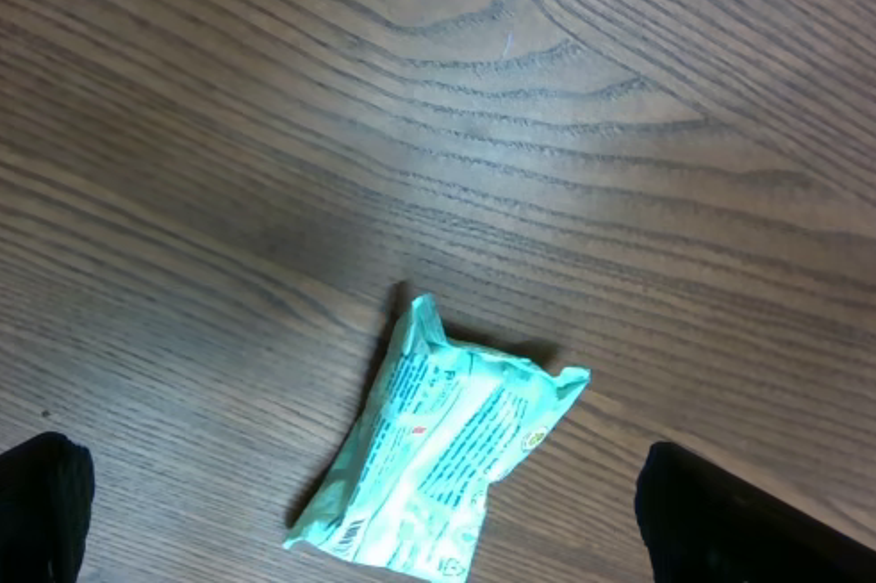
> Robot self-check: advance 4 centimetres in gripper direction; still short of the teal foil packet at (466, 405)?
Yes
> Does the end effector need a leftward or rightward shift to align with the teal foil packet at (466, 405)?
Right
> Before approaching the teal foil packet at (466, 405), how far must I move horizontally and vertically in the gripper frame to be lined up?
Right: 4.0 centimetres, down: 6.8 centimetres
